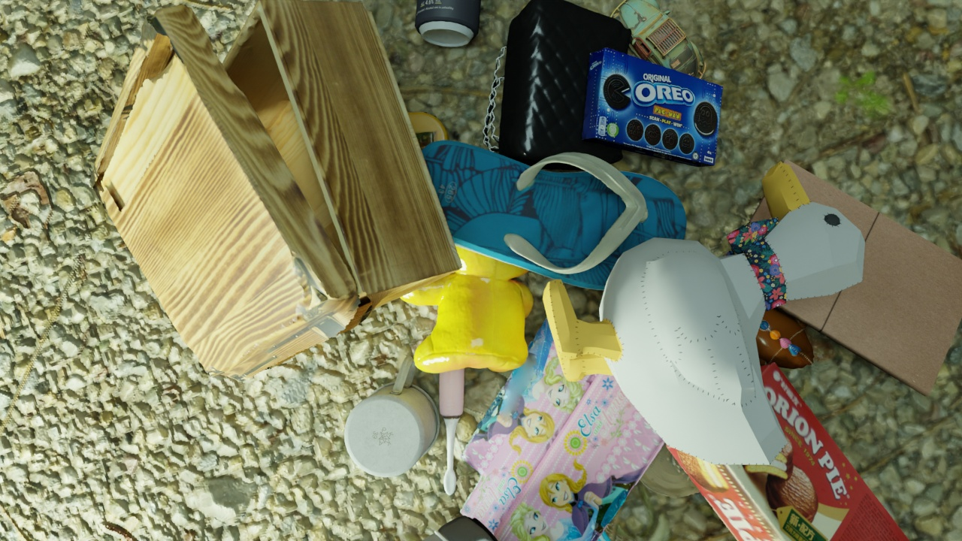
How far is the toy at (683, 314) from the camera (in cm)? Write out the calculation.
Opposite edges: (548, 284), (859, 281)
Physical span across the view ≈ 25.8 cm
Span in pixels = √((859 − 548)² + (284 − 281)²) = 311 px
Focal length ≈ 690 px
Depth = focal length × physical span / span in pixels = 690 × 25.8 / 311 = 57.2 cm
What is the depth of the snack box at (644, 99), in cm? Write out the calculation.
Opposite edges: (587, 90), (719, 124)
Physical span across the view ≈ 12.9 cm
Span in pixels = √((719 − 587)² + (124 − 90)²) = 136 px
Depth = focal length × physical span / span in pixels = 690 × 12.9 / 136 = 65.4 cm
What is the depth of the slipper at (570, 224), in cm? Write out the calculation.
Opposite edges: (435, 189), (685, 234)
Physical span across the view ≈ 22.7 cm
Span in pixels = √((685 − 435)² + (234 − 189)²) = 254 px
Depth = focal length × physical span / span in pixels = 690 × 22.7 / 254 = 61.7 cm
